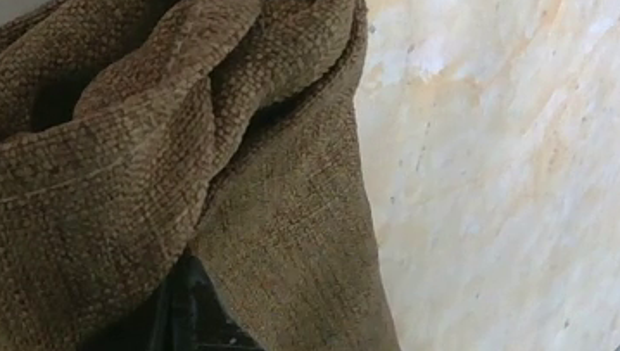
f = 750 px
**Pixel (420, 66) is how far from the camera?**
Pixel (420, 66) sits about 21.9 cm away.

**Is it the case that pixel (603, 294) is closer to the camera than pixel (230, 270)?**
no

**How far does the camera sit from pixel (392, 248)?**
About 24.4 cm from the camera.

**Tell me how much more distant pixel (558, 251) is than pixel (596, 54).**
Just about 6.1 cm.

